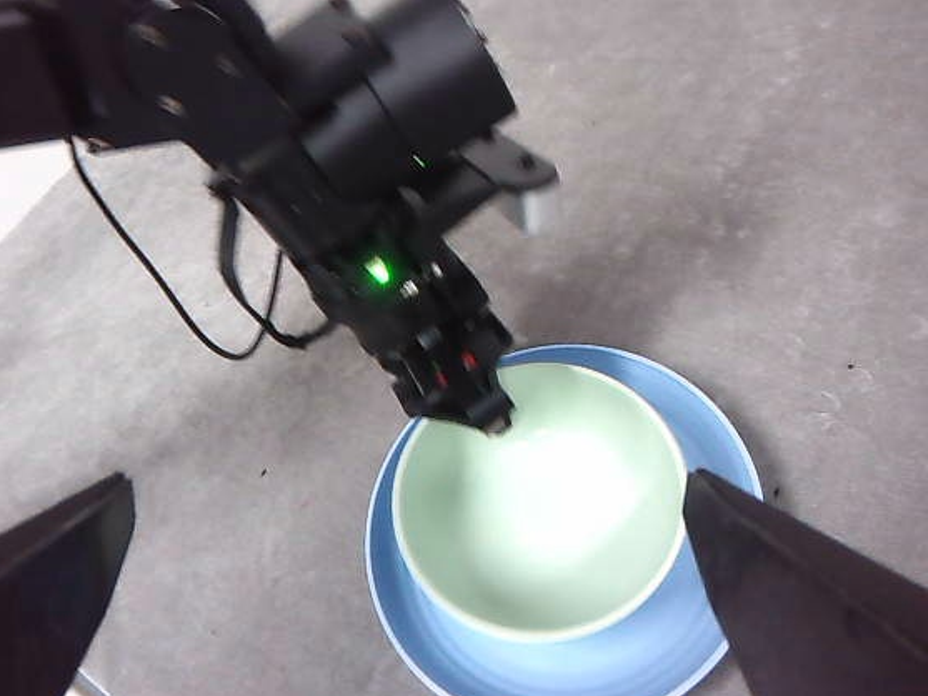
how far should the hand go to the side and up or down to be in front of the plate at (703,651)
Right by 128 mm, down by 183 mm

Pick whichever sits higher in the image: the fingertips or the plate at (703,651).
The fingertips

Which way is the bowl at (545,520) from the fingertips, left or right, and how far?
Right by 73 mm

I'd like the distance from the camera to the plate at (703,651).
328 mm

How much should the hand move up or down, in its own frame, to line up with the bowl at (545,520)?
Down by 174 mm

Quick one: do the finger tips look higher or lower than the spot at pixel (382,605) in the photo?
Higher

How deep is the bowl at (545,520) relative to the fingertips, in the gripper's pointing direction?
229 mm

